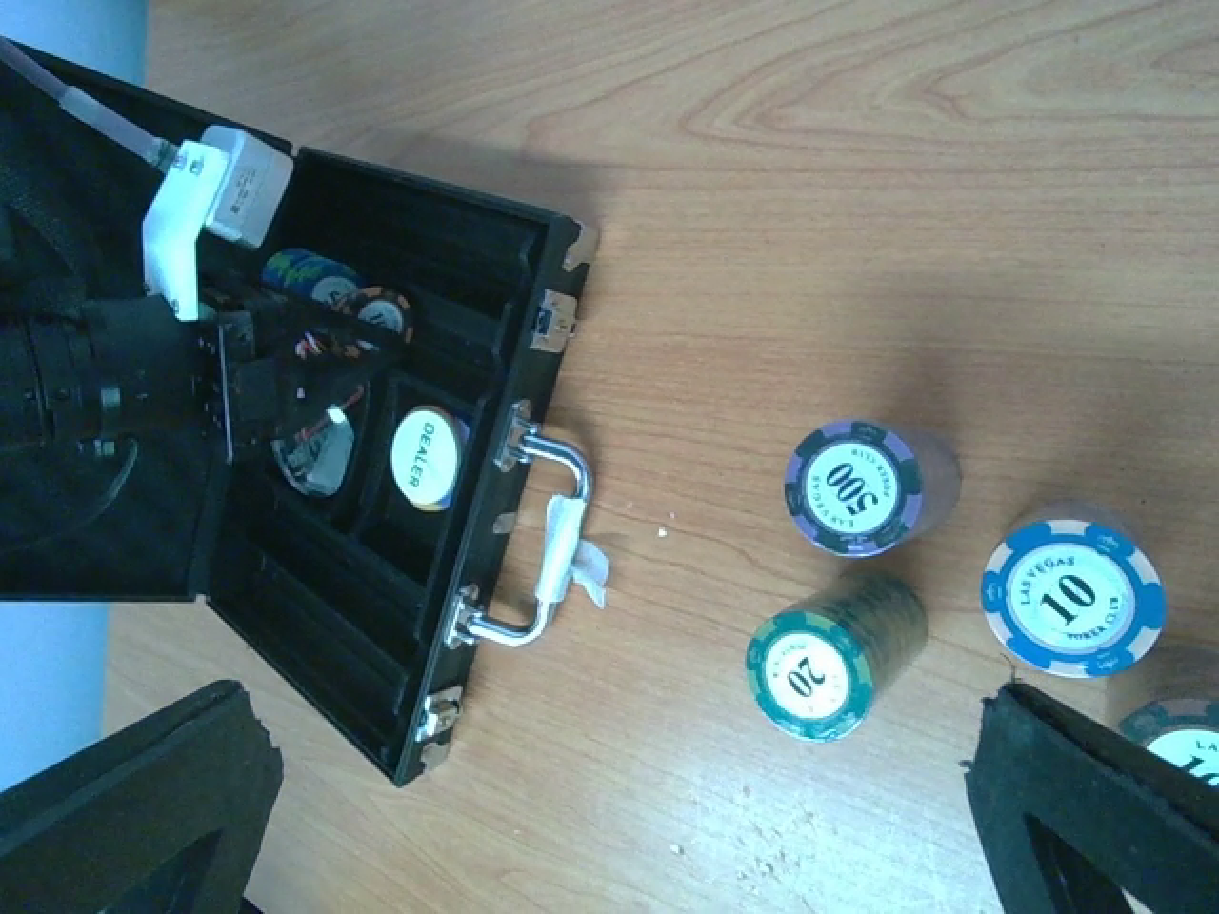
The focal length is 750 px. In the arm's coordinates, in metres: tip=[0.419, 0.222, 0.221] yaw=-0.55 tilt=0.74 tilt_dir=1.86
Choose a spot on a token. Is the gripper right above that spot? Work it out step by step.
Token: pixel (869, 486)
Spot straight below the gripper: (946, 560)
Gap right in the image ≈ -0.008 m
Gap up in the image ≈ 0.028 m
Image right, in the arm's axes = (cos(yaw), sin(yaw)) = (cos(-0.55), sin(-0.55)) = (0.853, -0.523)
Image up, in the arm's axes = (-sin(yaw), cos(yaw)) = (0.523, 0.853)
Move = gap right × image right + gap up × image up = -0.008 × (0.853, -0.523) + 0.028 × (0.523, 0.853) = (0.008, 0.028) m
Target = tip + move = (0.419, 0.222) + (0.008, 0.028) = (0.427, 0.250) m
Distance to move = √(0.008² + 0.028²) = 0.029 m
Lined up (within 0.02 m)? 0.029 ≥ 0.02, so no
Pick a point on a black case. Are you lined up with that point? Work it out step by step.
Black case: pixel (349, 585)
Spot straight below the gripper: (946, 560)
Gap right in the image ≈ -0.317 m
Gap up in the image ≈ -0.035 m
Image right, in the arm's axes = (cos(yaw), sin(yaw)) = (cos(-0.55), sin(-0.55)) = (0.853, -0.523)
Image up, in the arm's axes = (-sin(yaw), cos(yaw)) = (0.523, 0.853)
Move = gap right × image right + gap up × image up = -0.317 × (0.853, -0.523) + (-0.035) × (0.523, 0.853) = (-0.289, 0.136) m
Target = tip + move = (0.419, 0.222) + (-0.289, 0.136) = (0.130, 0.358) m
Distance to move = √((-0.289)² + 0.136²) = 0.319 m
Lined up (within 0.02 m)? 0.319 ≥ 0.02, so no
